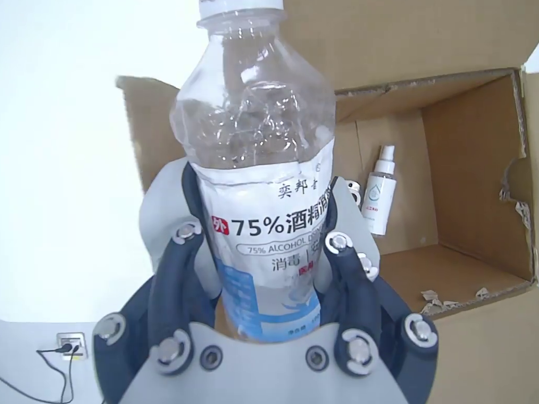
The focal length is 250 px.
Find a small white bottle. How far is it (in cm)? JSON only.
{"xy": [378, 196], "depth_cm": 35.0}
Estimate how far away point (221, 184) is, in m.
0.086
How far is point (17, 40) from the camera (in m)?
0.350
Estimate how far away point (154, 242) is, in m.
0.093
